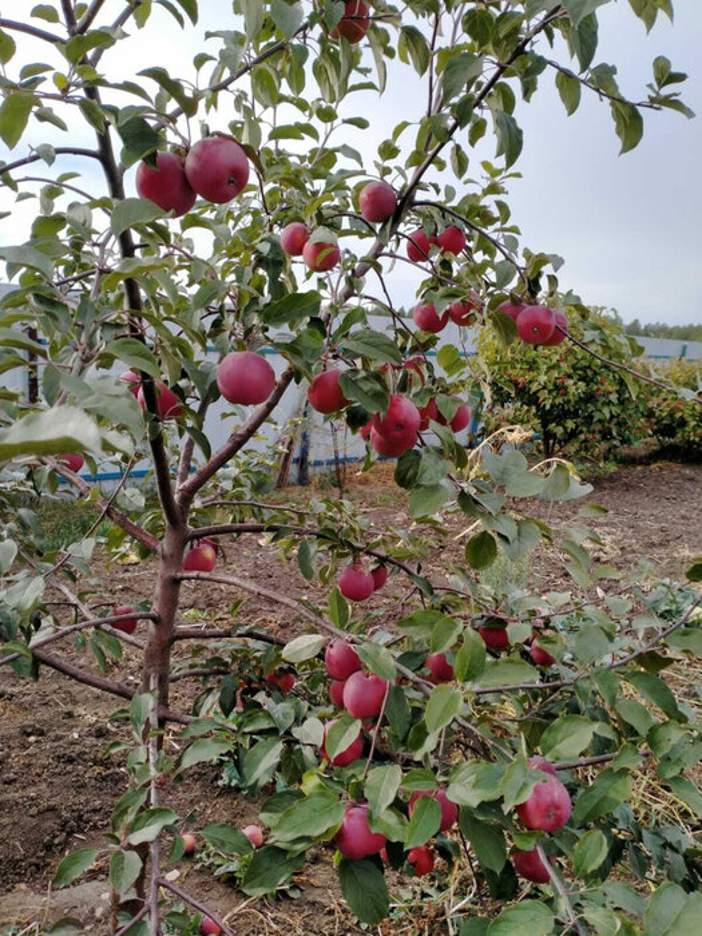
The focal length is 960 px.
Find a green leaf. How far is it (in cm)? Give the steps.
Location: (364, 889)
Opposite edges: (346, 859), (380, 920)
Span in pixels = √((380 - 346)² + (920 - 859)²) = 70 px
Actual span ≈ 7.3 cm
Depth = focal length × actual span / span in pixels = 960 × 7.3 / 70 = 100.1 cm
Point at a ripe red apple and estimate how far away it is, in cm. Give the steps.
Location: (217, 169)
Opposite edges: (210, 137), (223, 202)
Span in pixels = √((223 - 210)² + (202 - 137)²) = 66 px
Actual span ≈ 7.5 cm
Depth = focal length × actual span / span in pixels = 960 × 7.5 / 66 = 109.1 cm
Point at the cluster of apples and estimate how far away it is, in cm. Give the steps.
Location: (195, 175)
Opposite edges: (137, 191), (248, 161)
Span in pixels = √((248 - 137)² + (191 - 161)²) = 115 px
Actual span ≈ 13.0 cm
Depth = focal length × actual span / span in pixels = 960 × 13.0 / 115 = 108.5 cm
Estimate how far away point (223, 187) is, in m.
1.082
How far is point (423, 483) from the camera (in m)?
1.118
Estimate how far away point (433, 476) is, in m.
1.114
